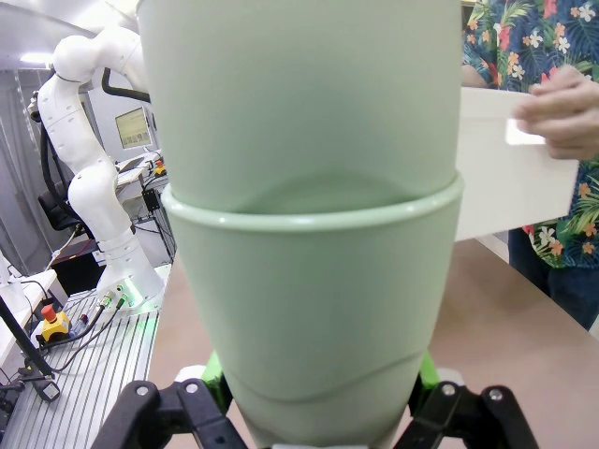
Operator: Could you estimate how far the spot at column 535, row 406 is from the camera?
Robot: 10.7 in
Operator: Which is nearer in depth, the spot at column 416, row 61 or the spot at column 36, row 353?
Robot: the spot at column 416, row 61
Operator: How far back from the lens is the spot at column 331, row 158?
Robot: 2.2 in
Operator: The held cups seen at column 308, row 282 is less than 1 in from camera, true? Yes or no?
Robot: no
